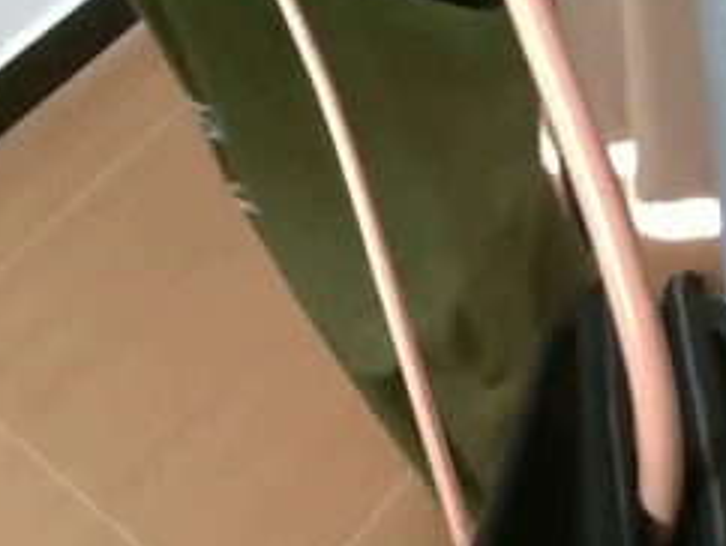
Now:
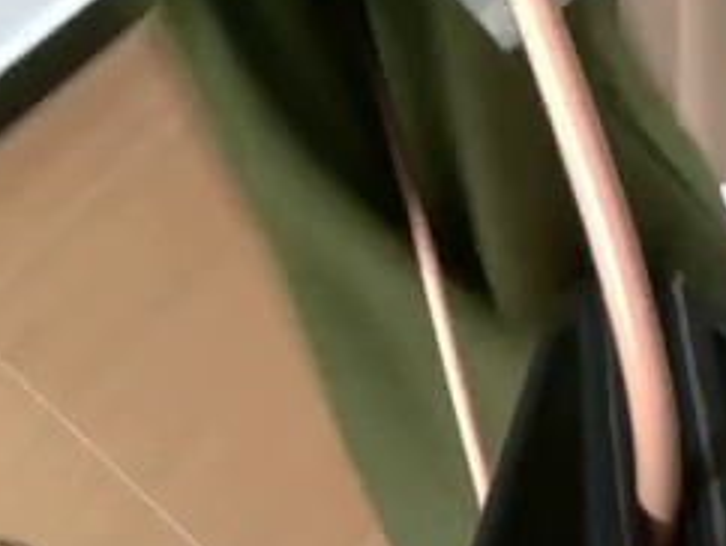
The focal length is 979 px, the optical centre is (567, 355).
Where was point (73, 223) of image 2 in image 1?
[33, 251]
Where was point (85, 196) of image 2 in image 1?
[45, 224]
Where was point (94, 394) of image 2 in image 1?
[56, 420]
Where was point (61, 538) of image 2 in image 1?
out of view
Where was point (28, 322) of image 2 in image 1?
out of view
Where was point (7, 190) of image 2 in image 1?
out of view
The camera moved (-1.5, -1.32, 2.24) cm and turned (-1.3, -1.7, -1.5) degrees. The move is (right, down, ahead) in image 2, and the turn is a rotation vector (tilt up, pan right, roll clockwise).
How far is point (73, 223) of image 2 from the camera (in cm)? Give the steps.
Match in image 1: (33, 251)
Lens distortion: small
With the camera's turn undone = (33, 251) rotated by (1.3, 1.7, 1.5) degrees = (72, 217)
Disparity in y = 217 - 223 = -6 px, too small to triangulate
Estimated depth ≈ 163.8 cm
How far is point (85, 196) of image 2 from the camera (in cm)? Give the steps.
Match in image 1: (45, 224)
Lens distortion: small
With the camera's turn undone = (45, 224) rotated by (1.3, 1.7, 1.5) degrees = (84, 190)
Disparity in y = 190 - 196 = -6 px, too small to triangulate
Estimated depth ≈ 166.8 cm
